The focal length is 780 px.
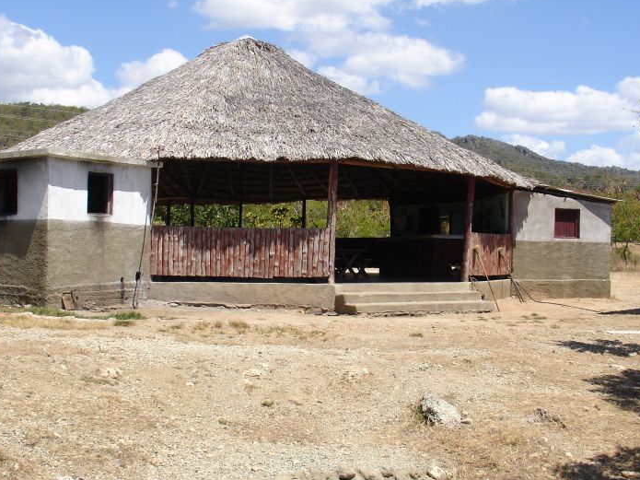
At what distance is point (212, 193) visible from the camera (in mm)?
22229

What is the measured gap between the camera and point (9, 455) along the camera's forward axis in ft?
18.4

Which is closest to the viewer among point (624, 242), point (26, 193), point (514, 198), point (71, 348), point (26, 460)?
point (26, 460)

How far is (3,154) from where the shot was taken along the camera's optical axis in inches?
498

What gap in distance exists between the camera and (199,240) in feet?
47.7

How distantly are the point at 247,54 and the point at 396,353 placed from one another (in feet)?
31.3

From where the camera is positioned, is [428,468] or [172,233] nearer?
[428,468]

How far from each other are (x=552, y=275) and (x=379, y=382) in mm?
11417

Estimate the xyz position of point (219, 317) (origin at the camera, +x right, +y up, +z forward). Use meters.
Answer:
(-1.73, -1.33, 13.37)

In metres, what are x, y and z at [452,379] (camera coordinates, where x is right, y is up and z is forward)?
(1.56, -1.64, 9.19)

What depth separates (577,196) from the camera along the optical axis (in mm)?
19374

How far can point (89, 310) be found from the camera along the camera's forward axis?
13.1 m

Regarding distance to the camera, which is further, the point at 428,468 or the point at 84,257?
the point at 84,257

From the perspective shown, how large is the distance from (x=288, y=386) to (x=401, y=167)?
7458mm

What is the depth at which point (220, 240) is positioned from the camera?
1462 centimetres

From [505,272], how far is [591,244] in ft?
9.19

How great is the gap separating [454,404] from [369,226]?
78.0 ft

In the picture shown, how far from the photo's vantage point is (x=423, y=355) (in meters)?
10.4

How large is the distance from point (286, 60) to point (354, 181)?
14.9 ft

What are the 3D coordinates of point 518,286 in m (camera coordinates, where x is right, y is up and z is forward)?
(4.72, -1.10, 18.63)

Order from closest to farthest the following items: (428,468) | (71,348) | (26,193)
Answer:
(428,468) < (71,348) < (26,193)

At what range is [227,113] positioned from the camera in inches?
595
